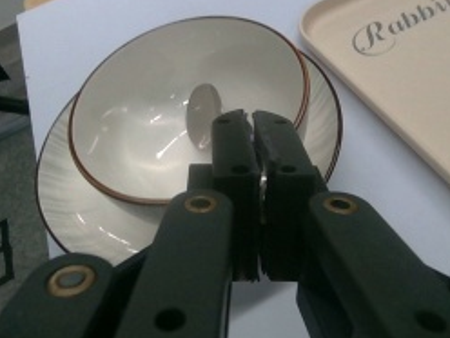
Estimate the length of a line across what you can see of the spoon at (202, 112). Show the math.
Real size ≈ 3.4 cm
Edge pixels: (192, 143), (211, 86)
Size in the image = sqrt((211 - 192)^2 + (143 - 86)^2) = 60 px
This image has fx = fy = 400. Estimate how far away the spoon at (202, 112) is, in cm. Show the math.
Distance = focal length * real size / size in the image = 400 * 3.4 / 60 = 22.7 cm
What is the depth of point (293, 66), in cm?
18.8
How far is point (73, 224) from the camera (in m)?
0.217
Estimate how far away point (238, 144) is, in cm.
10.2
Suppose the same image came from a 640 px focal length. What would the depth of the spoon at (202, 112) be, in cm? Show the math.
Distance = focal length * real size / size in the image = 640 * 3.4 / 60 = 36.3 cm
